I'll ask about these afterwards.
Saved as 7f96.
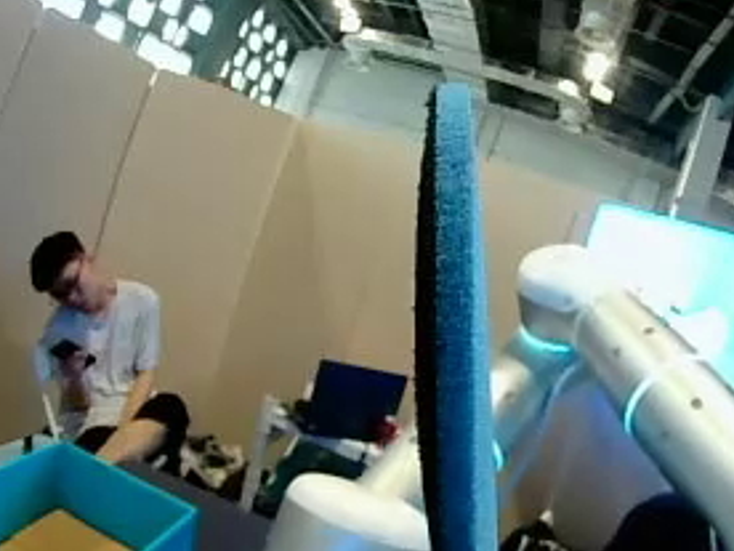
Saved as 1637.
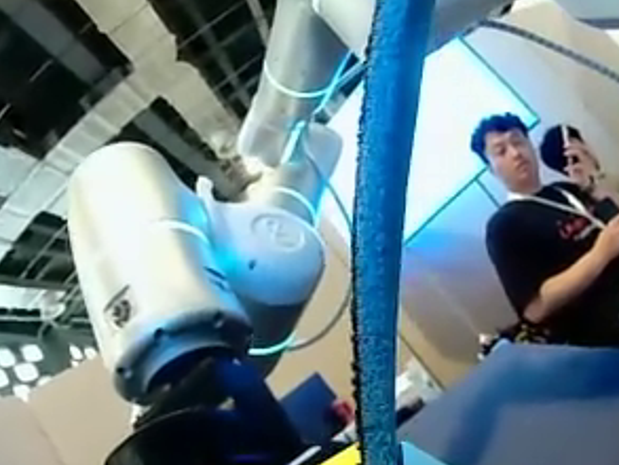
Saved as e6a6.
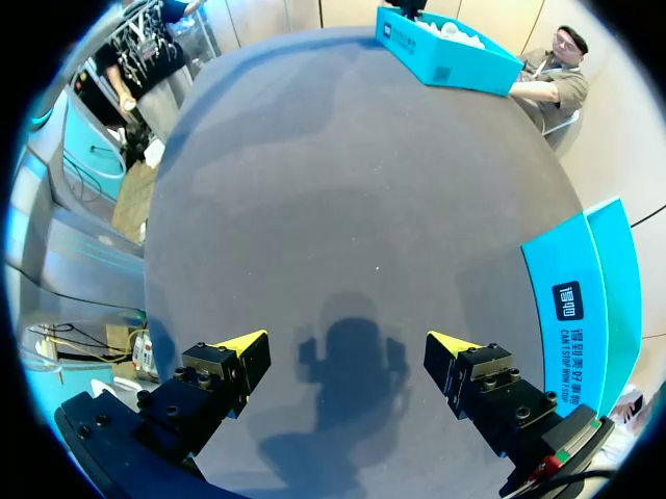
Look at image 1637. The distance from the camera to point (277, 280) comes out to 34 centimetres.
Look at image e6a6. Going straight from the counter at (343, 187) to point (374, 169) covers 5 centimetres.
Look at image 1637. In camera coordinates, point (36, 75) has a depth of 409 centimetres.
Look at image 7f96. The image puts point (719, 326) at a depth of 155 centimetres.
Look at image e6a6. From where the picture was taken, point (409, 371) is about 24 centimetres away.
